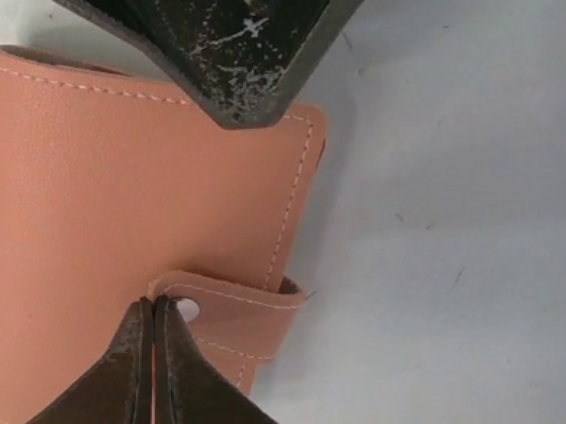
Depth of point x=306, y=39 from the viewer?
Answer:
3.6 inches.
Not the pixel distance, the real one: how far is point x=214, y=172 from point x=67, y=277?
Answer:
1.7 inches.
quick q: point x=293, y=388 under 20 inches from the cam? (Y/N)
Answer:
Y.
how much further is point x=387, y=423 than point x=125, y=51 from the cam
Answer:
2.5 inches.
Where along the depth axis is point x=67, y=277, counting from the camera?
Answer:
5.7 inches.
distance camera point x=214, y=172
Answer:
5.5 inches.
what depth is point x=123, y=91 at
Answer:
5.0 inches.
